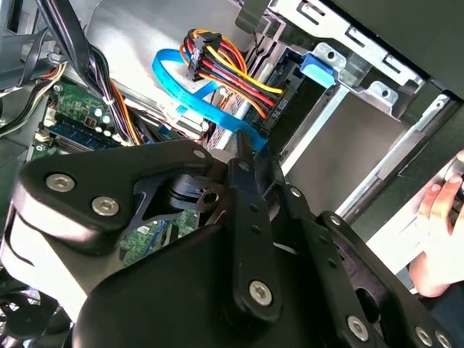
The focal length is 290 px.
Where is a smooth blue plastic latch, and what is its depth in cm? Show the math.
Pixel: (313, 68)
Endpoints: (304, 61), (334, 81)
Span in the image = sqrt((334 - 304)^2 + (81 - 61)^2) = 36 px
True span: about 1.7 cm
Depth = focal length * true span / span in the image = 290 * 1.7 / 36 = 13.7 cm
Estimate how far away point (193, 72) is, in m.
0.15
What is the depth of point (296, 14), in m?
0.12
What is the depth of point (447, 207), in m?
0.34
